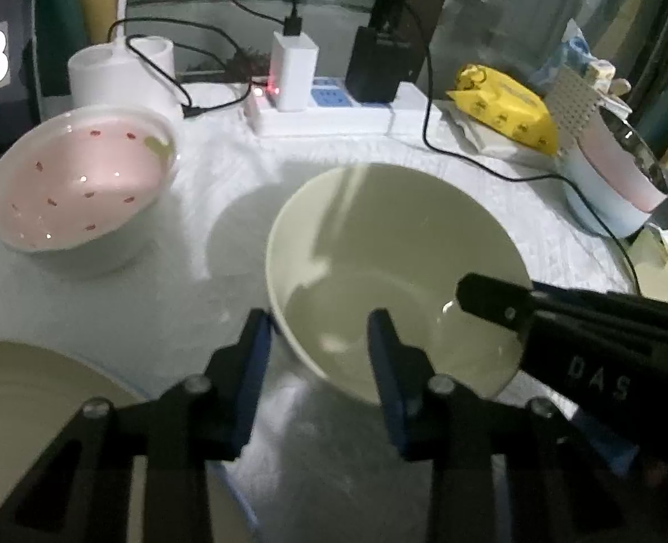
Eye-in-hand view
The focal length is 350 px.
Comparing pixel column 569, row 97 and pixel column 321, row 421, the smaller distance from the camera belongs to pixel column 321, row 421.
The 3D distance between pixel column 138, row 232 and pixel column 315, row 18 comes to 41.3 cm.
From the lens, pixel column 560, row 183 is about 33.7 cm away.
